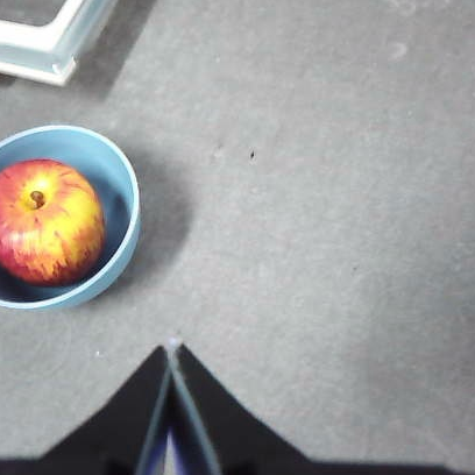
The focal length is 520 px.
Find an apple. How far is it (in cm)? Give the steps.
Location: (41, 218)
Edge pixels: (40, 158), (40, 284)
Size in pixels = 284 − 158 = 126 px
Actual size ≈ 7.6 cm
Depth = focal length × actual size / size in pixels = 520 × 7.6 / 126 = 31.4 cm
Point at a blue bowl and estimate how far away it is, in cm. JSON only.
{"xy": [77, 147], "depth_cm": 34.2}
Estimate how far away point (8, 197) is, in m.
0.30
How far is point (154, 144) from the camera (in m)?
0.38
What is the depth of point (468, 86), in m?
0.35
